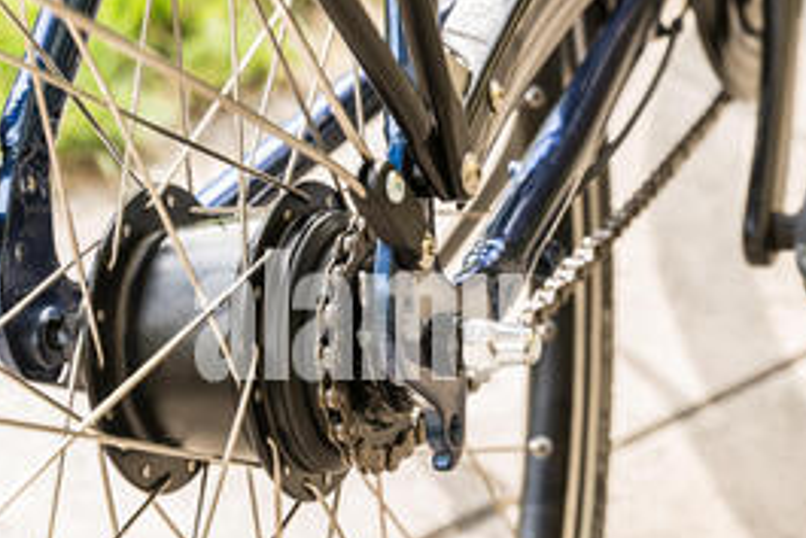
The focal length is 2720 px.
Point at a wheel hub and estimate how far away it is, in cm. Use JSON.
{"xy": [241, 344], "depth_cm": 92.6}
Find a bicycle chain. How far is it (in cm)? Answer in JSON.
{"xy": [609, 232], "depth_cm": 111.3}
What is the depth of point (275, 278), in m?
0.92
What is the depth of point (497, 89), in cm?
98.4
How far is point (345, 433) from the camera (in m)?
0.94
